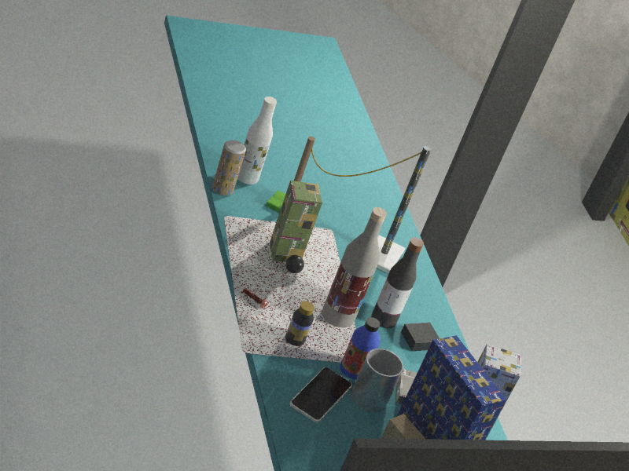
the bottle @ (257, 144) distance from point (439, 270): 1.5m
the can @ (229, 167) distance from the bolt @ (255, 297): 0.4m
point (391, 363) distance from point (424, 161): 0.5m
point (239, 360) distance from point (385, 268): 1.1m
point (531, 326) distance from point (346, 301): 1.9m
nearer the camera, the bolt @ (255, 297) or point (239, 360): the bolt @ (255, 297)
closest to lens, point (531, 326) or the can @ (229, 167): the can @ (229, 167)
